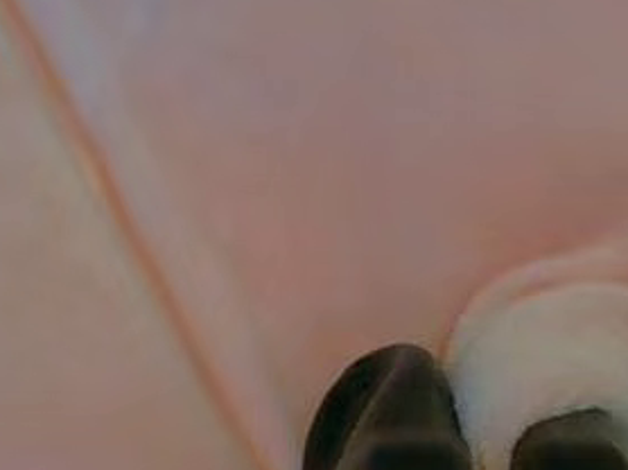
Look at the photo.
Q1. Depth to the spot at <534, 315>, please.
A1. Approx. 9.5 cm

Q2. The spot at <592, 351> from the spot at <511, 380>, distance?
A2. Approx. 1.2 cm

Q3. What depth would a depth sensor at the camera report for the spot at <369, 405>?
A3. Approx. 8.4 cm

